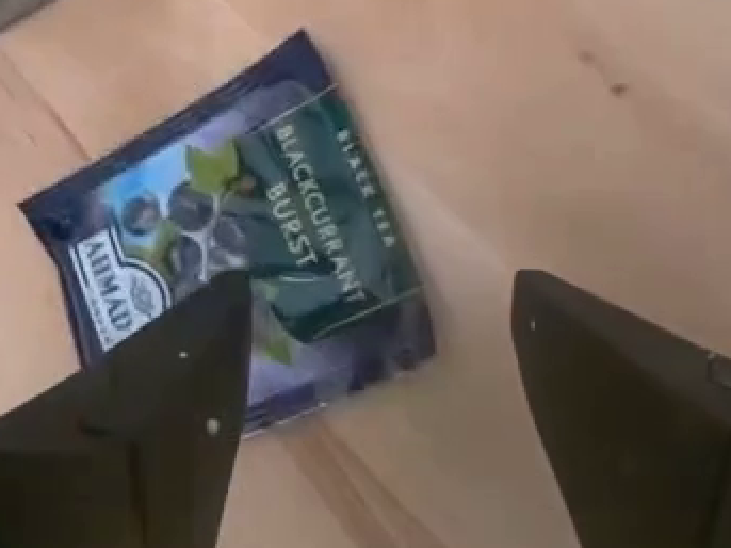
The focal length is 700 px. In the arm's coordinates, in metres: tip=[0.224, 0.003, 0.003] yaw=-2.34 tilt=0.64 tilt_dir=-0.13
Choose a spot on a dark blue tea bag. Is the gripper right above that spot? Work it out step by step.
Dark blue tea bag: at (235, 239)
Going straight down, the gripper lands at: (423, 296)
Gap right in the image ≈ -0.037 m
Gap up in the image ≈ 0.011 m
Image right, in the arm's axes = (cos(yaw), sin(yaw)) = (cos(-2.34), sin(-2.34)) = (-0.696, -0.718)
Image up, in the arm's axes = (-sin(yaw), cos(yaw)) = (0.718, -0.696)
Move = gap right · image right + gap up · image up = -0.037 · (-0.696, -0.718) + 0.011 · (0.718, -0.696) = (0.034, 0.019) m
New position = tip + move = (0.224, 0.003) + (0.034, 0.019) = (0.258, 0.022) m
Distance to move = √(0.034² + 0.019²) = 0.039 m
Lined up (within 0.02 m)? 0.039 ≥ 0.02, so no
